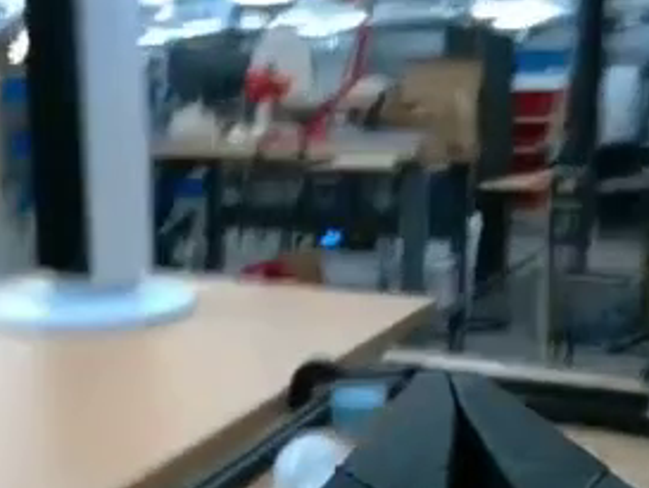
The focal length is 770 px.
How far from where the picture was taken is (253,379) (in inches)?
32.76

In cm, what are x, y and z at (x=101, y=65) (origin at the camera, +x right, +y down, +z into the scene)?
(-29.8, -23.8, 106.4)

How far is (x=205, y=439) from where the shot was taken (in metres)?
0.674

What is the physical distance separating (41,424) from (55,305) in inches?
16.35

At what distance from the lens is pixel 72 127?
1.059 m

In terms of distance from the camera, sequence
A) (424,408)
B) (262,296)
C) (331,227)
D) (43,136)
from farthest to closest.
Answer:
(331,227) → (262,296) → (43,136) → (424,408)

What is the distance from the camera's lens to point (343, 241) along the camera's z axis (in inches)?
133.00

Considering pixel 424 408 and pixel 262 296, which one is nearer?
pixel 424 408

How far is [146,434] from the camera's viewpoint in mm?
681

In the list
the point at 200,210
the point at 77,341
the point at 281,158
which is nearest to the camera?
the point at 77,341

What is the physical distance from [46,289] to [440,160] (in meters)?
1.834

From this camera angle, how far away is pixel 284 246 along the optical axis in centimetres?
355.0

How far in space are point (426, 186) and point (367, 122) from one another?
1.060 feet

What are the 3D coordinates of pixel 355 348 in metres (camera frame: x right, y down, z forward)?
(0.040, 0.132, 0.969)

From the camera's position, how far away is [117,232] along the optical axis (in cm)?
112.3

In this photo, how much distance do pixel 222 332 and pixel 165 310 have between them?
10.2 cm

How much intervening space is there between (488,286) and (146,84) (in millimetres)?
2786

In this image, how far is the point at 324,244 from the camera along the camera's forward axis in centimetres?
341.2

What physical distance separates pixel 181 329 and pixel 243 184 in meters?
2.536

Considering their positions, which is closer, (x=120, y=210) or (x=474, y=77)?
(x=120, y=210)

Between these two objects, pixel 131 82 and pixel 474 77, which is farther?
pixel 474 77

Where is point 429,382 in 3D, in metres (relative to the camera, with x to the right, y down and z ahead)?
(0.014, 0.018, 0.101)

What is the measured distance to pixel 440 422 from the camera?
0.277 feet
